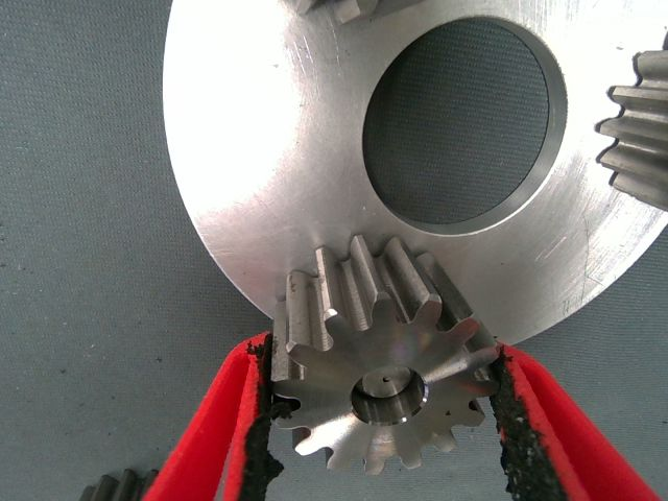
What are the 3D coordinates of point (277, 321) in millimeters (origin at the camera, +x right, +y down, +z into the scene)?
(-15, 15, 95)

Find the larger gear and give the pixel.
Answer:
[382, 371]

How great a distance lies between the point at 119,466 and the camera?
0.14 meters

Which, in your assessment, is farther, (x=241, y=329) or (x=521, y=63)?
(x=241, y=329)

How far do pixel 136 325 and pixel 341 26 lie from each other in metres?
0.09

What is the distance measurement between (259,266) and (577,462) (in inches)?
2.94

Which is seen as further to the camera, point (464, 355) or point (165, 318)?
point (165, 318)

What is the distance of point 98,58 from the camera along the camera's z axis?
0.273 ft

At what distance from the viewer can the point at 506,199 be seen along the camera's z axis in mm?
110

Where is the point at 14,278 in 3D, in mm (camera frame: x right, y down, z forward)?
(-82, 6, 101)

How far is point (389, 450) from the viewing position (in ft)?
0.30

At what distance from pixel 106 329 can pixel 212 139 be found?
6.4 cm

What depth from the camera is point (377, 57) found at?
8.3cm

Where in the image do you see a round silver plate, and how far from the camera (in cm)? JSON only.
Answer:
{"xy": [272, 188], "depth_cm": 9.2}

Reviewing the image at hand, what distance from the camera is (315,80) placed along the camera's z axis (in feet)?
0.27

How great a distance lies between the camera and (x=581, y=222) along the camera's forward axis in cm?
10.9

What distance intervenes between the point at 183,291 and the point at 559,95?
0.11 meters

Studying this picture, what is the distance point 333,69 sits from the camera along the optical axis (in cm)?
8.3

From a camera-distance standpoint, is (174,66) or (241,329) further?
(241,329)
